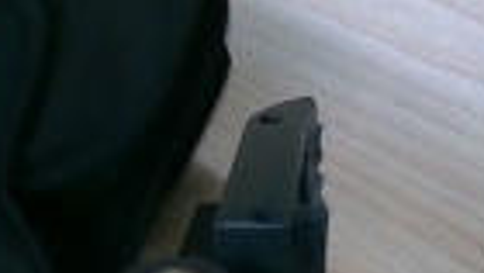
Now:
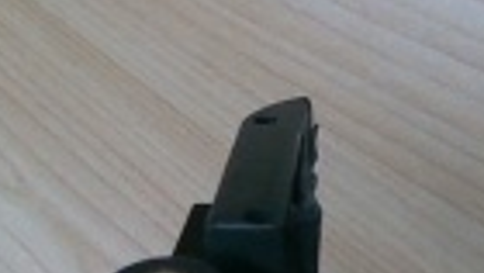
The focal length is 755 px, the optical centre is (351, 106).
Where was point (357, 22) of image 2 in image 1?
[341, 85]
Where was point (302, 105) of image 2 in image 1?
on the gripper
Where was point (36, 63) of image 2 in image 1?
hidden
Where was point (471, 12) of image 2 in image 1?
[435, 77]
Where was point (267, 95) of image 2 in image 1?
hidden
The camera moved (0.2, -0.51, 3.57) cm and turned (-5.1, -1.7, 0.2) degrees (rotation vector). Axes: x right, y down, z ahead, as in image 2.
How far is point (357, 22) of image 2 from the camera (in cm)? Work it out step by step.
Same point in image 1: (341, 85)
Lens distortion: small
With the camera's turn undone = (341, 85) rotated by (5.1, 1.7, -0.2) degrees = (363, 17)
Shift in x = 363 − 357 = 6 px, too small to triangulate
Depth ≈ 17.8 cm
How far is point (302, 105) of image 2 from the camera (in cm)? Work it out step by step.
Same point in image 1: it moves with the camera, so can't triangulate
Depth ≈ 10.6 cm
